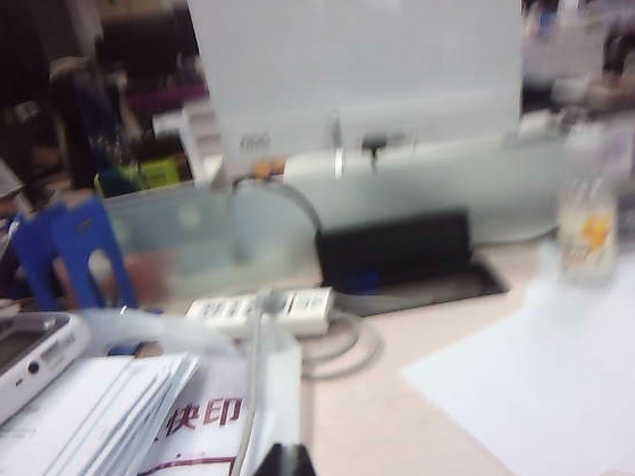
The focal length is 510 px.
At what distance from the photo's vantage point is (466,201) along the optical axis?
0.776 metres

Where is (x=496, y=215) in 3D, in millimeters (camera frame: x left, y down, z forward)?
(-277, -35, 788)

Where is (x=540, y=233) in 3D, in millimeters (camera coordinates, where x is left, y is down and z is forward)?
(-354, -7, 809)

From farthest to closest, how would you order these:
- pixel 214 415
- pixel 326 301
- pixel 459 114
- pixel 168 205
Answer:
pixel 459 114
pixel 168 205
pixel 326 301
pixel 214 415

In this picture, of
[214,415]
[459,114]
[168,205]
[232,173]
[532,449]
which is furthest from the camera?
[232,173]

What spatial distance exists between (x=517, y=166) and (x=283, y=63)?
0.427 meters

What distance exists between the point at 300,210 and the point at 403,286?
191mm

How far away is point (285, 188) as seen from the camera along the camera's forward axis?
75.8 centimetres

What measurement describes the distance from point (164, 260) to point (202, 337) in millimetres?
209

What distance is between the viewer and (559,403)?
487mm

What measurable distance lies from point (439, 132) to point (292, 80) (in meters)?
0.270

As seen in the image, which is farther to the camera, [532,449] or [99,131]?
[99,131]

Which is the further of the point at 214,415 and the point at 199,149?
the point at 199,149

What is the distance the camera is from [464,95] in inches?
33.96

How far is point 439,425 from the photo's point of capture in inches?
19.40

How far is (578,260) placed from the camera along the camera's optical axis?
0.638 m

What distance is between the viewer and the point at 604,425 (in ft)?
1.485

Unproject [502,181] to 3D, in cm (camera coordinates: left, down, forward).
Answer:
(-27.8, -8.5, 76.6)

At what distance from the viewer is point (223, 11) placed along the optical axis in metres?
0.880

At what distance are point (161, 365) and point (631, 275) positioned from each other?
1.940ft

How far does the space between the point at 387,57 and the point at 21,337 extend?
663 millimetres

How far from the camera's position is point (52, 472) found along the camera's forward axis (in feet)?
1.406

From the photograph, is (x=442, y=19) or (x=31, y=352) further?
(x=442, y=19)
